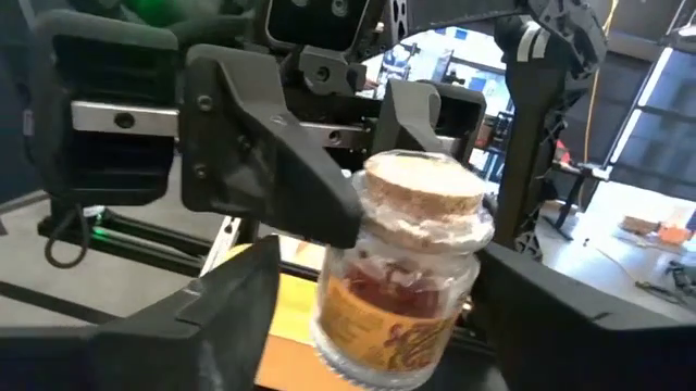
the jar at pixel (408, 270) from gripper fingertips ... 30 millimeters
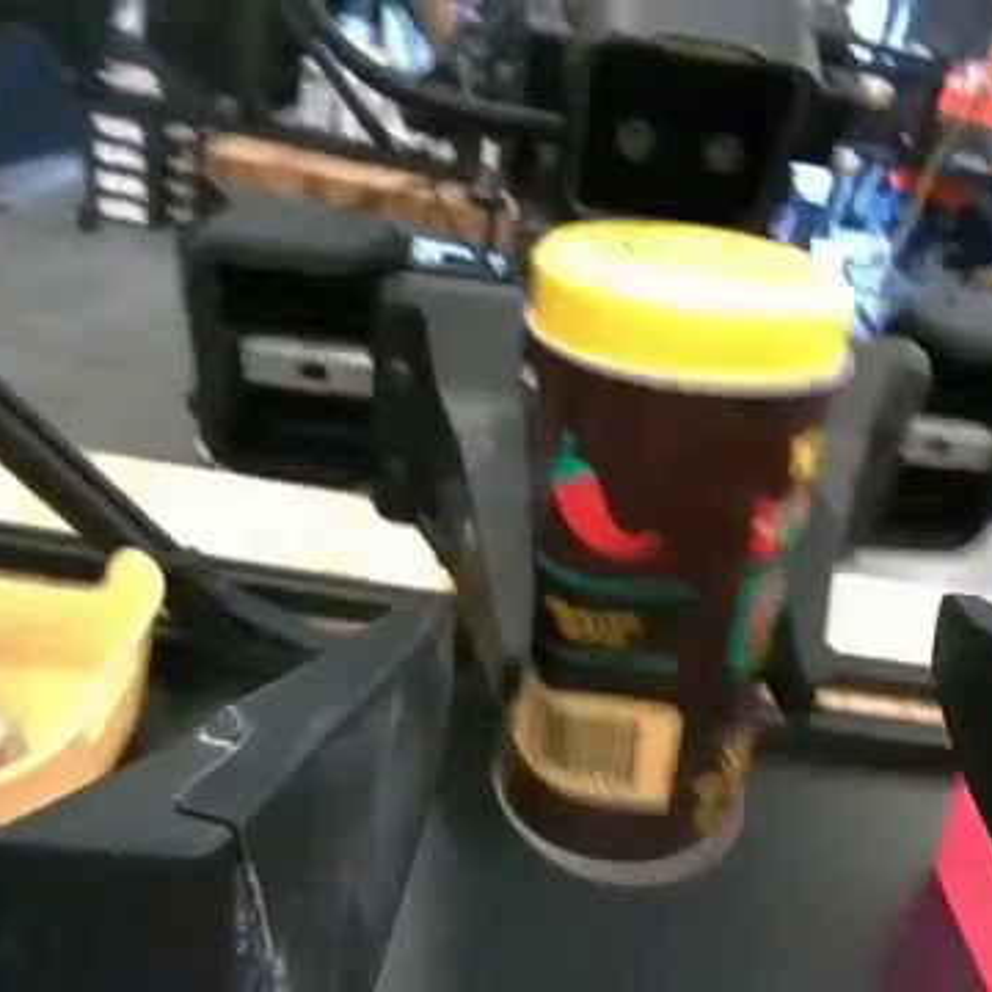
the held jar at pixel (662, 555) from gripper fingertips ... 21 millimeters
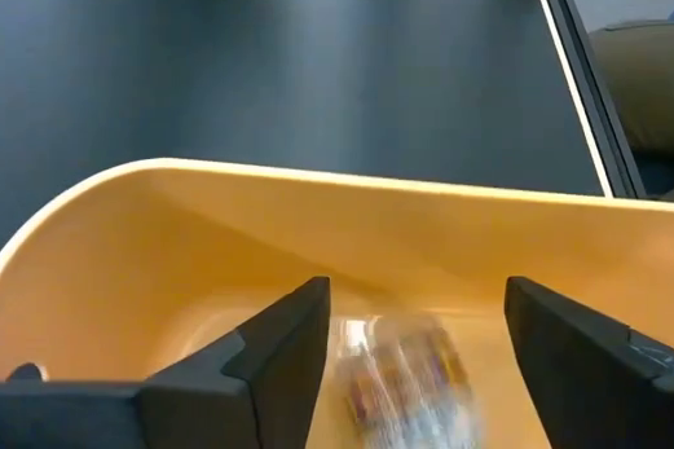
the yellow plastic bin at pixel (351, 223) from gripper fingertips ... 31 millimeters
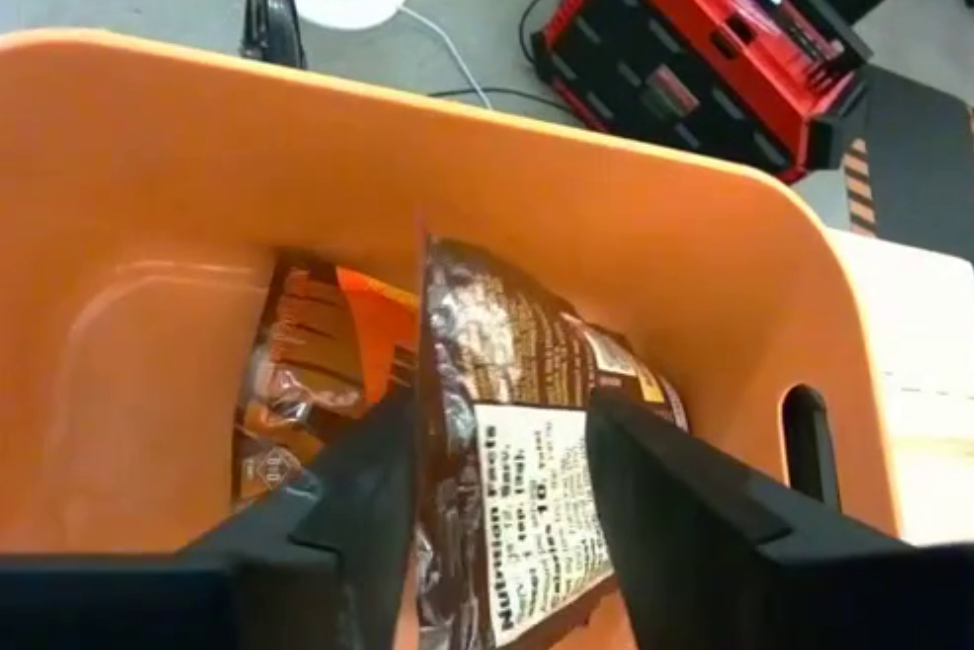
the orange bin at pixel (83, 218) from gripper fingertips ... 115 millimeters
